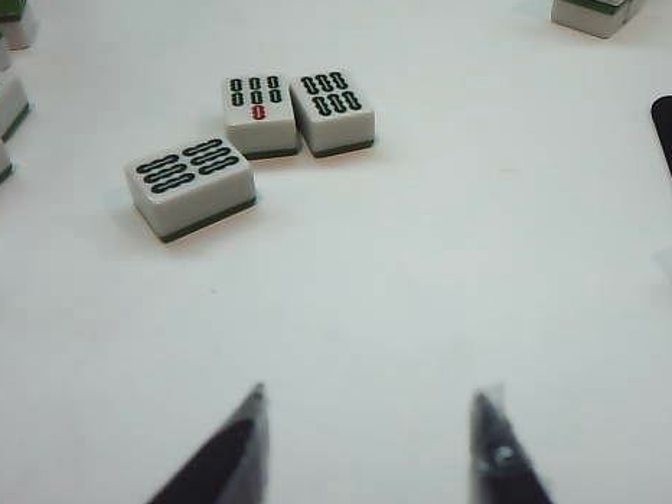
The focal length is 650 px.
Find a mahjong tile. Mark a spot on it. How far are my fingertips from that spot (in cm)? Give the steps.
Where the fingertips would meet: at (367, 422), depth ≈ 9.5 cm
Mahjong tile: at (193, 185), depth ≈ 28.2 cm
Ahead = object depth - fingertip depth = 28.2 - 9.5 = 18.7 cm
Right of the fingertips ≈ -9.3 cm
Down from the fingertips ≈ -2.7 cm
Total distance = sqrt(ahead^2 + right^2 + down^2) = sqrt(18.7^2 + (-9.3)^2 + (-2.7)^2) = 21.1 cm
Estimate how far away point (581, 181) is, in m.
0.332
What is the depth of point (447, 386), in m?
0.235
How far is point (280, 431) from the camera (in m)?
0.218
